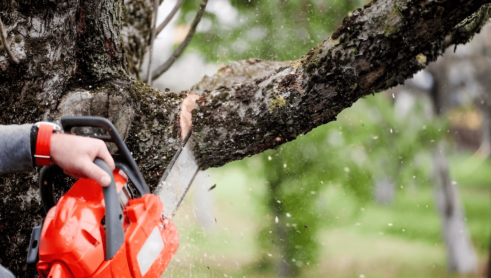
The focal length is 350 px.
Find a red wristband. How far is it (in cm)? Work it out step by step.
Position in the image: (43, 144)
Endpoints: (42, 165), (45, 123)
Apparent size = sqrt((45 - 42)^2 + (165 - 123)^2) = 42 px
Physical size: about 6.5 cm
Depth = focal length * physical size / apparent size = 350 * 6.5 / 42 = 54.2 cm
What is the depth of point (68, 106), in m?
0.776
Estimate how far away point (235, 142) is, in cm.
80.4
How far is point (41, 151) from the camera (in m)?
0.539
